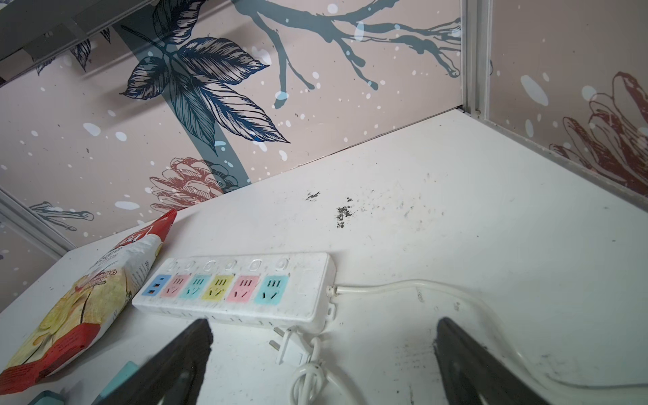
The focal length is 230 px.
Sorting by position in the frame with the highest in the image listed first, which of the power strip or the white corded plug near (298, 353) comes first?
the power strip
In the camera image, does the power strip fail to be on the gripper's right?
yes
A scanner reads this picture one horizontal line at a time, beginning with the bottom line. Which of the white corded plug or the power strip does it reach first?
the white corded plug
